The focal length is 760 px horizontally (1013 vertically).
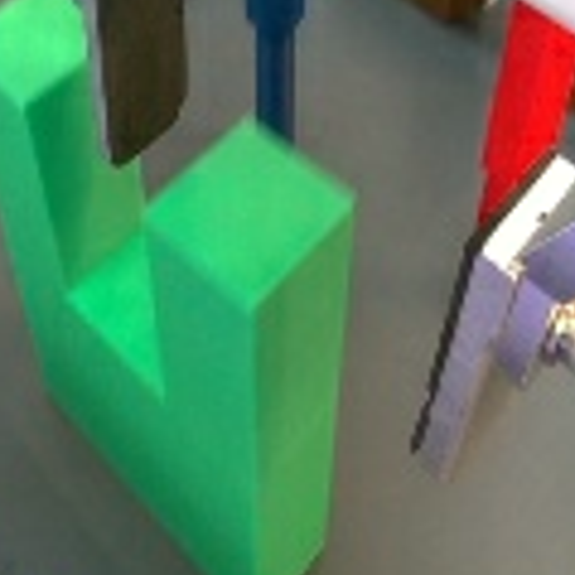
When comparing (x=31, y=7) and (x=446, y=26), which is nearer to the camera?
(x=31, y=7)

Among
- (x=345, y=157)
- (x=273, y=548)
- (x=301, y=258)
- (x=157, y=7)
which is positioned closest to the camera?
(x=301, y=258)

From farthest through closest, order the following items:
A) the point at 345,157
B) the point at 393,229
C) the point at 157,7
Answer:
1. the point at 345,157
2. the point at 393,229
3. the point at 157,7

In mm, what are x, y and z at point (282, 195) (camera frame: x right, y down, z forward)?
(-1, -13, 153)

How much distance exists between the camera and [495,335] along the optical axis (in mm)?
119

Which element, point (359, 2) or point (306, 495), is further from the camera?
point (359, 2)

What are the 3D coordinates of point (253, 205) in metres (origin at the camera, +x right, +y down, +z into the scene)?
(-0.007, -0.012, 0.151)

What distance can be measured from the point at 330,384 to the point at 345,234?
34mm

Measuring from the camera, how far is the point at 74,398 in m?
0.232

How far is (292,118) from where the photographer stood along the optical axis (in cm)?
31.0

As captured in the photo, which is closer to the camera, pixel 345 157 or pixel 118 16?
pixel 118 16

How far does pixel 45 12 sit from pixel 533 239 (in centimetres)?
12.9

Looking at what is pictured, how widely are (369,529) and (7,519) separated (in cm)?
11.1

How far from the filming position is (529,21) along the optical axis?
0.698 ft

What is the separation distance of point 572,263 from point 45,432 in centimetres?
18.3

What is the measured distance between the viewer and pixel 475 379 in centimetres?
12.5

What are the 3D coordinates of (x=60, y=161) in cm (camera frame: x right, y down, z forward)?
(-5.5, -2.2, 18.3)

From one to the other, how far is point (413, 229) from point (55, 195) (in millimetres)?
153

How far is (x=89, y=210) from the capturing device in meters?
0.196

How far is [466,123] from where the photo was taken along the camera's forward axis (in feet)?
1.090

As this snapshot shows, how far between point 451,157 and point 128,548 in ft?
0.593

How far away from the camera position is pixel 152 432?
19.7 cm

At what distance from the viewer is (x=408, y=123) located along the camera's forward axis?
0.332 m
